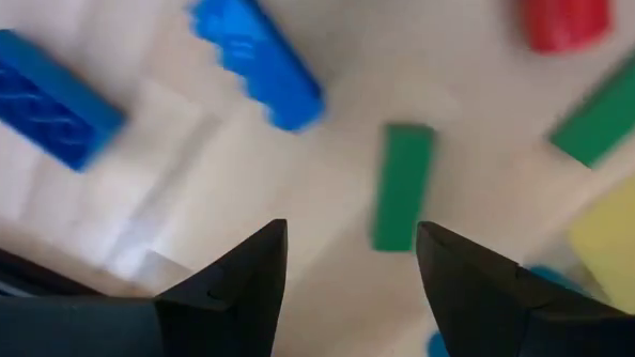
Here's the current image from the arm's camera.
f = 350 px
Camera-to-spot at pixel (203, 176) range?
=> 7.9 inches
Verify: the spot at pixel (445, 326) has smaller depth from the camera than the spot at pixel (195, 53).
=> yes
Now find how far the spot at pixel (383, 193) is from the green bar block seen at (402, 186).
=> 0.4 inches
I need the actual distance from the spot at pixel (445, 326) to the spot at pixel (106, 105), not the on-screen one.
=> 7.1 inches
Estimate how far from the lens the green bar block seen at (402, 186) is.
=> 7.3 inches
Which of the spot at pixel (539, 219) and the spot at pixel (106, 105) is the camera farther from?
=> the spot at pixel (539, 219)
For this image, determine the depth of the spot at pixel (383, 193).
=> 7.4 inches
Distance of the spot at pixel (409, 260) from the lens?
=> 9.0 inches
